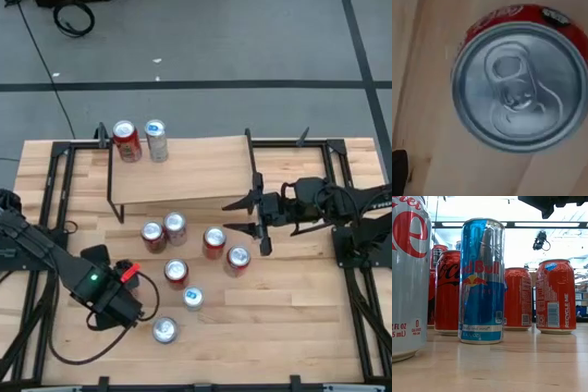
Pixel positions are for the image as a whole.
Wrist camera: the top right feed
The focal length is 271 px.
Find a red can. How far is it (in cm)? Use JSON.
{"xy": [524, 76], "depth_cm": 10.2}
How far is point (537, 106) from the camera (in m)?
0.11
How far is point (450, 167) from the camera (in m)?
0.27
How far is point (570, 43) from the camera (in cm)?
9.6
